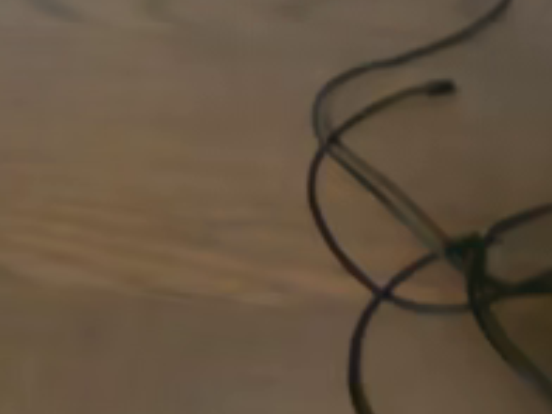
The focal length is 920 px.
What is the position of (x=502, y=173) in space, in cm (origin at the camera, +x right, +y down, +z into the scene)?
(15.1, -2.3, 59.3)

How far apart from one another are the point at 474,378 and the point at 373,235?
4.42 inches

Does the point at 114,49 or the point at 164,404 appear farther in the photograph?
the point at 114,49

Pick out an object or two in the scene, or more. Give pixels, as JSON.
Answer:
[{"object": "black cord", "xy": [463, 252]}]

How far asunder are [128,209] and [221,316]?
0.103 m

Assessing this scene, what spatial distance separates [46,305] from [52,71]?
19.3 centimetres

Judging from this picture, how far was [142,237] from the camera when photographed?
59.6cm

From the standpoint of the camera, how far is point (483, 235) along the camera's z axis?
1.861ft

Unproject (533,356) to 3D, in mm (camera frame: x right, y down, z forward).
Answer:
(151, 86, 523)

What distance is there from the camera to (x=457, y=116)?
2.038 feet

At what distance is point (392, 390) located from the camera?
0.522 meters

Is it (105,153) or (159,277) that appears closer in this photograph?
(159,277)

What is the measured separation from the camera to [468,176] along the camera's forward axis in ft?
1.949

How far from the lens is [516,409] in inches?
19.94

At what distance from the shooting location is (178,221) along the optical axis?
60.0 centimetres

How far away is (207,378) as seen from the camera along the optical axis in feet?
1.769

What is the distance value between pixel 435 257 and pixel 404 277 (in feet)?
0.078

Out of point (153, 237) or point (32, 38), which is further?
point (32, 38)
